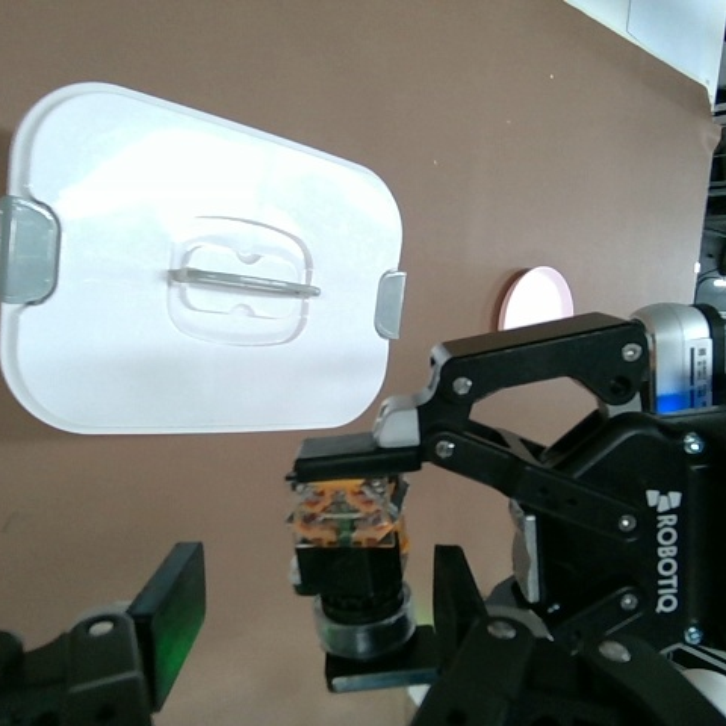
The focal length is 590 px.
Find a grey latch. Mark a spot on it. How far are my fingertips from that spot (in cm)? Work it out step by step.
Where the fingertips would meet: at (317, 591), depth ~ 16.4 cm
Grey latch: at (27, 227), depth ~ 36.3 cm
Ahead = object depth - fingertip depth = 36.3 - 16.4 = 19.9 cm
Right of the fingertips ~ -19.3 cm
Down from the fingertips ~ -15.1 cm
Straight-line distance = sqrt(ahead**2 + right**2 + down**2) = sqrt(19.9**2 + (-19.3)**2 + (-15.1)**2) = 31.6 cm
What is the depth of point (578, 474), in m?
0.18
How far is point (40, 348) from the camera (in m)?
0.38
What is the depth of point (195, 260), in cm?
43.6
